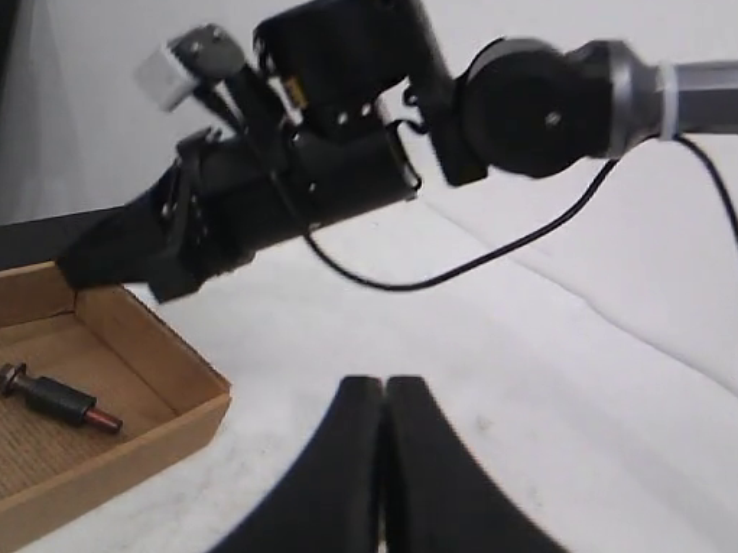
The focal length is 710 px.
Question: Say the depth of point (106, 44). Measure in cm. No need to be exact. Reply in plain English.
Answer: Point (106, 44) has a depth from the camera of 120 cm.

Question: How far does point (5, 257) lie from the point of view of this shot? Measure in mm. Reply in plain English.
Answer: Seen from the camera, point (5, 257) lies at a depth of 529 mm.

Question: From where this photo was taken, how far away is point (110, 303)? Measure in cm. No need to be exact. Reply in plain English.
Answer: Point (110, 303) lies at roughly 48 cm from the camera.

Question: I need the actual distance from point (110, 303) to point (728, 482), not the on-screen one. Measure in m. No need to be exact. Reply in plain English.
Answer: The real-world distance between point (110, 303) and point (728, 482) is approximately 0.53 m.

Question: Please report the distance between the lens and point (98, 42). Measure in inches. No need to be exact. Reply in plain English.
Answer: From where the picture was taken, point (98, 42) is about 48 in away.

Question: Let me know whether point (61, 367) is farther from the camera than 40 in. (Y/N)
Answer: N.

